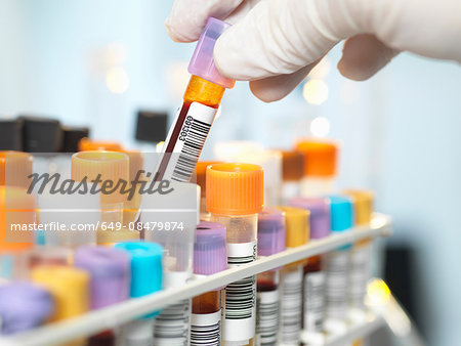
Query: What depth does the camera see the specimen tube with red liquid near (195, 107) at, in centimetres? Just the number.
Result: 32.3
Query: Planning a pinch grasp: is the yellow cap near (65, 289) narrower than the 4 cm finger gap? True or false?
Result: True
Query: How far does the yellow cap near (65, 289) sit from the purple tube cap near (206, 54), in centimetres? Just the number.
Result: 10.8
